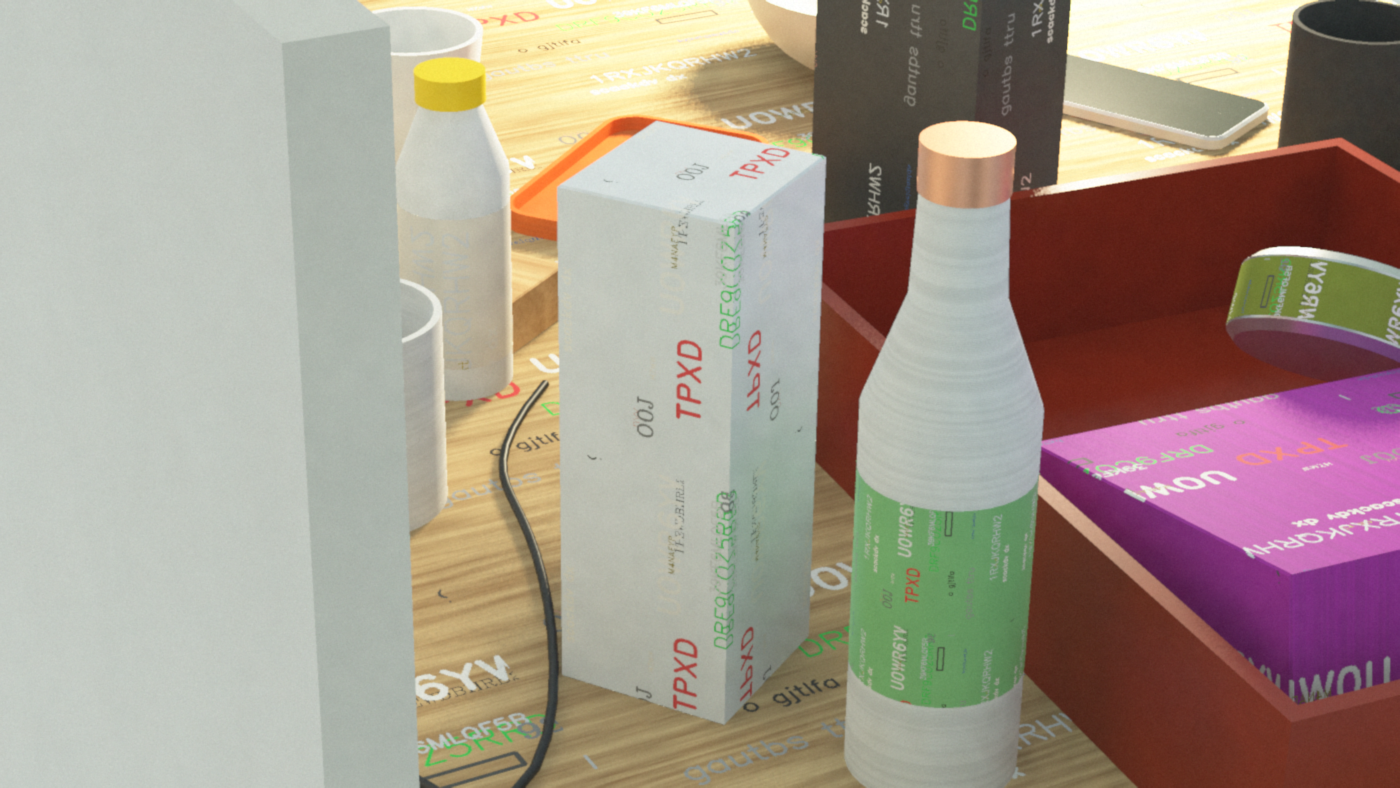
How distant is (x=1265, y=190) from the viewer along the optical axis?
1289 mm

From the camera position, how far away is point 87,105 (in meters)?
0.60

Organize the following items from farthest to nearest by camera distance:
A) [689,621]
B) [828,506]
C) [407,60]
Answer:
[407,60], [828,506], [689,621]

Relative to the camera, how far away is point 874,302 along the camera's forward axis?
48.27 inches

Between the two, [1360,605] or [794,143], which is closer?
[1360,605]

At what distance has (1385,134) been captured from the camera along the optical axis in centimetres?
143.8

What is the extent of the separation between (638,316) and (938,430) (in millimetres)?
115

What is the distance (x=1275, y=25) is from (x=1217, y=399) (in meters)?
0.51

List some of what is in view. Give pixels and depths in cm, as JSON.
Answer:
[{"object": "bottle", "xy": [459, 224], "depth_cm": 118.1}]

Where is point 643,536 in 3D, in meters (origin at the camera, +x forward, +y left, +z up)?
(0.979, 0.020, -0.050)

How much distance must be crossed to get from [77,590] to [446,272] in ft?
1.62

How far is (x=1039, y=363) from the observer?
1252 mm

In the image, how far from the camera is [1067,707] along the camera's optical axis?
100.4cm

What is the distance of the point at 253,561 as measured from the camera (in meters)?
0.56

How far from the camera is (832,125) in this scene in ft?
4.34

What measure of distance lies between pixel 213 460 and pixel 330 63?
116 millimetres

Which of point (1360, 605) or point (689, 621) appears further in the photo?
point (689, 621)

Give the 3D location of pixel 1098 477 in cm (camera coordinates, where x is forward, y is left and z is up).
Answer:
(101.0, -14.3, -3.0)
